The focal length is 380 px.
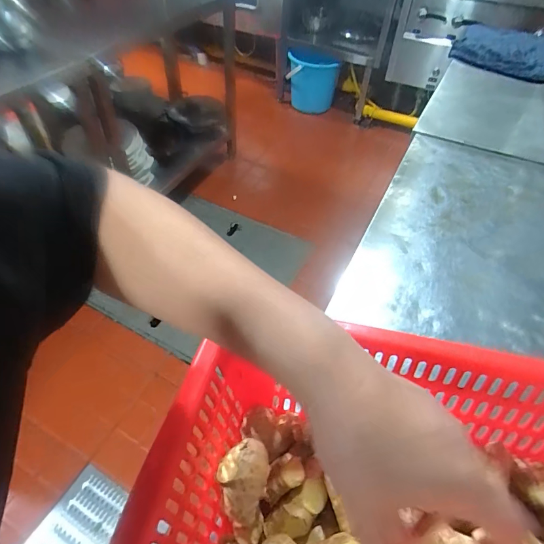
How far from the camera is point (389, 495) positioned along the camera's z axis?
0.575 feet

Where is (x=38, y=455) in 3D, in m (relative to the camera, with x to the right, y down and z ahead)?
(-0.694, 0.545, 1.153)

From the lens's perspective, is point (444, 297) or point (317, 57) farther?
point (317, 57)

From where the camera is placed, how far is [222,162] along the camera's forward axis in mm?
2134

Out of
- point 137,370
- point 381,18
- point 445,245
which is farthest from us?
point 381,18

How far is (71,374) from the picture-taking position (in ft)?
4.290

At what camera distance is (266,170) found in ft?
6.905

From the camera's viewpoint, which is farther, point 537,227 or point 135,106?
point 135,106

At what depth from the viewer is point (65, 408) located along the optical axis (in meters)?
1.248

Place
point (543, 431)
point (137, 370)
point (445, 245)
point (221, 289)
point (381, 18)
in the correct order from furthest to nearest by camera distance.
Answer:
1. point (381, 18)
2. point (137, 370)
3. point (445, 245)
4. point (543, 431)
5. point (221, 289)

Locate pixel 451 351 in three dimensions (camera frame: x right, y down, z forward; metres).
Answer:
(0.145, 0.064, 0.315)

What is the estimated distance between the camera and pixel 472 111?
0.912 metres

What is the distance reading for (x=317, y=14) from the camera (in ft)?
7.988

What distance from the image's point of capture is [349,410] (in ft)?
0.575

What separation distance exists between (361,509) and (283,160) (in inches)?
81.23

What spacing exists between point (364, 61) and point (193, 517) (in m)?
2.562

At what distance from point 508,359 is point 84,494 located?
1195 millimetres

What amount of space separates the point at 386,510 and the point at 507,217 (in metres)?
0.603

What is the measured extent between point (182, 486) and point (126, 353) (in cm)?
119.8

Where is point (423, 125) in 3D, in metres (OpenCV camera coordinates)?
(0.344, -0.333, 0.852)

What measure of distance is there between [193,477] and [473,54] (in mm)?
1298

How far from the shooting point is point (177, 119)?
1932 mm

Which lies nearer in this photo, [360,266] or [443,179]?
[360,266]
